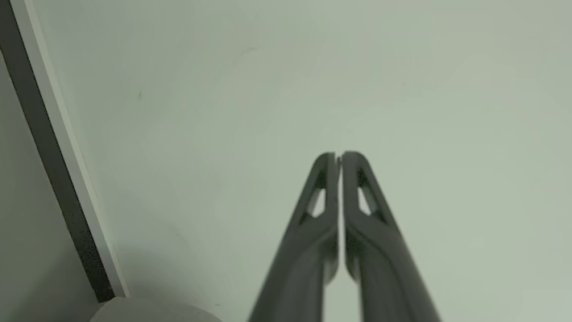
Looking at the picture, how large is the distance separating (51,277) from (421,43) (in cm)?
76.9

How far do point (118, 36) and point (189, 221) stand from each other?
0.36m

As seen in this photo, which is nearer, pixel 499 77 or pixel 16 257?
pixel 499 77

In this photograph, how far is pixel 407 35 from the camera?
1.808 feet

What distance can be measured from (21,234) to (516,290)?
934 mm

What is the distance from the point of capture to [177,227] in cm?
79.3

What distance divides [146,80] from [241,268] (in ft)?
1.37

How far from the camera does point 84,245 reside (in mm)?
834

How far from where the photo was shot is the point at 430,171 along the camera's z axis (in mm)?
669

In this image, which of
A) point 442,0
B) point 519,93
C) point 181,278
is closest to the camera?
point 442,0

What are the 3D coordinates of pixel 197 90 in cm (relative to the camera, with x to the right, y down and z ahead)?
(-13.8, -11.2, 63.5)

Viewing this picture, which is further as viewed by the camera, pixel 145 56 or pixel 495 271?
pixel 495 271

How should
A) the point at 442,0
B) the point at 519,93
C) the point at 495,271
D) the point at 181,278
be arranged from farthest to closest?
1. the point at 181,278
2. the point at 495,271
3. the point at 519,93
4. the point at 442,0

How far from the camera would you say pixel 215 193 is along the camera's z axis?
0.74 meters

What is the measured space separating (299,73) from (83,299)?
658 millimetres

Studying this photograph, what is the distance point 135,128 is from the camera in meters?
0.69

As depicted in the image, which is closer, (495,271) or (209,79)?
(209,79)

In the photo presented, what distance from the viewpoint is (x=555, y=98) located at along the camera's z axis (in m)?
0.57

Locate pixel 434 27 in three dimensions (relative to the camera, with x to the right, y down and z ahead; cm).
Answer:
(21.7, -19.4, 54.2)

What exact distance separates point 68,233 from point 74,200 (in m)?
0.09

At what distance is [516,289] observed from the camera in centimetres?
78.9

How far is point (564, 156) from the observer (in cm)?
62.4

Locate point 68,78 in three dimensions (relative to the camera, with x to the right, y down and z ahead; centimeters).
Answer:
(-34.2, -13.2, 65.1)
